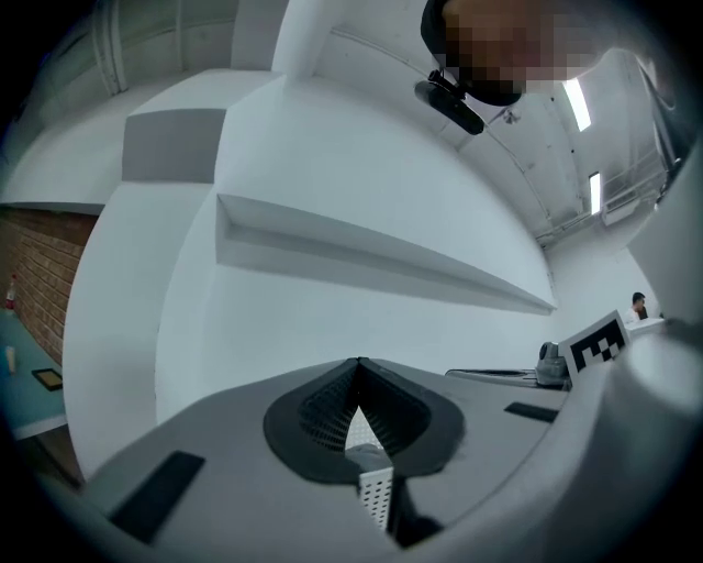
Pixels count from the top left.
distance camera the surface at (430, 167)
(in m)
0.866 m
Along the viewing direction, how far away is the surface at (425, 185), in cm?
75.4 cm
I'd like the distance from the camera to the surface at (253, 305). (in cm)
45.3 cm
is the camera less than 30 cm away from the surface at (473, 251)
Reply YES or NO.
NO
